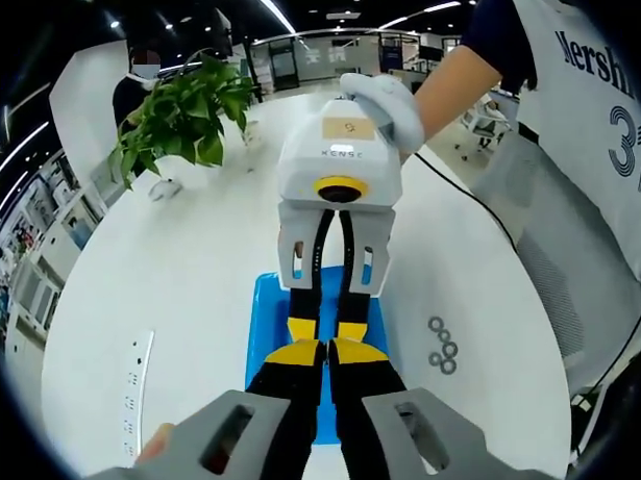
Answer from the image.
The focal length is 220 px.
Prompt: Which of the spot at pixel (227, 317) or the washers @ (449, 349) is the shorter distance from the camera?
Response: the washers @ (449, 349)

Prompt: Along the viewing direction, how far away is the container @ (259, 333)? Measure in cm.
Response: 18.9 cm

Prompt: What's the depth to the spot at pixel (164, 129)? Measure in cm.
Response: 31.4 cm

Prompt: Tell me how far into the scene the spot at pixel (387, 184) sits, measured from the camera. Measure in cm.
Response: 10.5 cm

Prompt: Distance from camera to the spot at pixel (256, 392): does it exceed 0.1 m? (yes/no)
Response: no

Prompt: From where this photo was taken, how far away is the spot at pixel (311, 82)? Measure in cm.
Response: 497.8 cm

